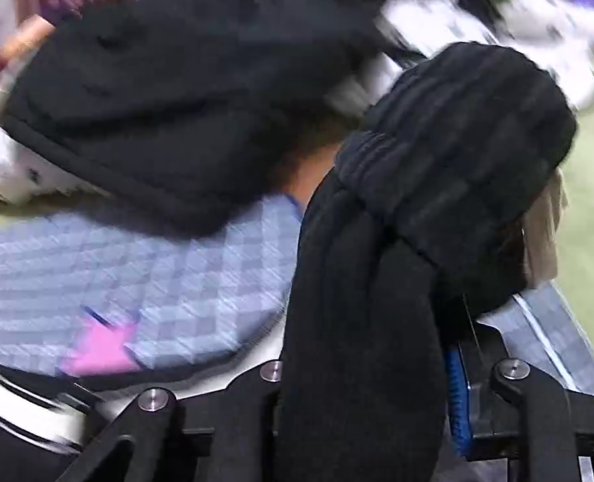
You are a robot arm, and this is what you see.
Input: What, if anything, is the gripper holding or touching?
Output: A piece of black fabric.
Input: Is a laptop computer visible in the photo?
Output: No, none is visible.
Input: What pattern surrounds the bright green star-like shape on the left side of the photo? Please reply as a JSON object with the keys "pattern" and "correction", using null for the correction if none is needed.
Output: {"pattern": "plaid", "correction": "The star-like shape is pink, not bright green."}
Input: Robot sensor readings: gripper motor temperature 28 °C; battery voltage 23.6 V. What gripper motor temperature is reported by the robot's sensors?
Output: The reported gripper motor temperature is 28 °C.
Input: Estimate the camera's range to the spot at (391, 355). In cm, please.
Output: Its depth is about 7.6 cm.
Input: From the camera, how far is the ribbed waistband at (453, 136), in cm?
Output: The camera is 7.9 cm from the ribbed waistband at (453, 136).
Input: distance from camera to the spot at (455, 182), in cm?
Output: It's about 7.9 cm away.
